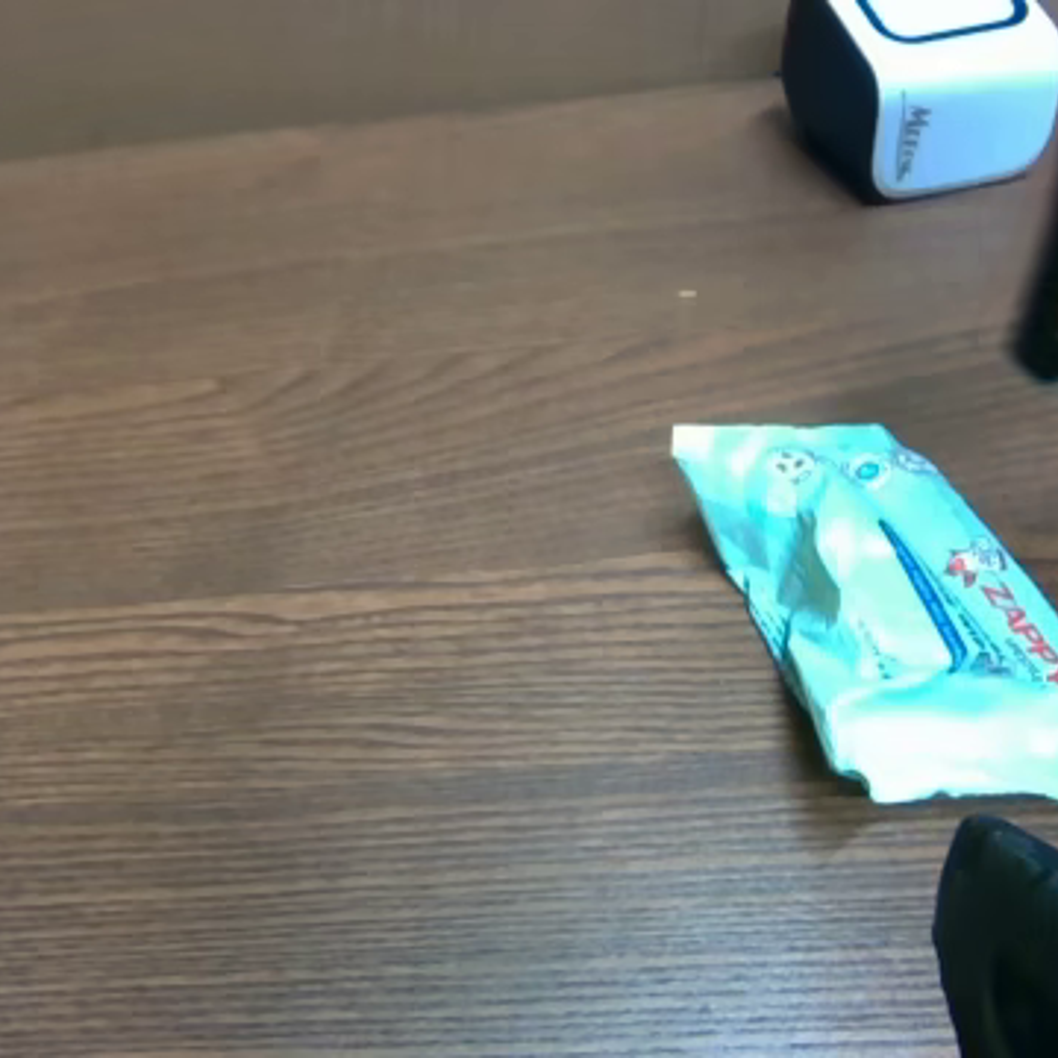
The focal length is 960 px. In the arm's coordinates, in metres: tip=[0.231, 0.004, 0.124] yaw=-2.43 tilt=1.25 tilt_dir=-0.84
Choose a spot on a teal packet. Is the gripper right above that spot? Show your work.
Teal packet: at (947, 686)
Spot straight below the gripper: below the image
Offset right in the image ≈ 0.123 m
Offset up in the image ≈ 0.096 m
Image right, in the arm's axes = (cos(yaw), sin(yaw)) = (cos(-2.43), sin(-2.43)) = (-0.757, -0.653)
Image up, in the arm's axes = (-sin(yaw), cos(yaw)) = (0.653, -0.757)
Move = offset right × image right + offset up × image up = 0.123 × (-0.757, -0.653) + 0.096 × (0.653, -0.757) = (-0.030, -0.153) m
Target = tip + move = (0.231, 0.004) + (-0.030, -0.153) = (0.201, -0.149) m
Distance to move = √((-0.030)² + (-0.153)²) = 0.156 m
Lined up (within 0.02 m)? 0.156 ≥ 0.02, so no
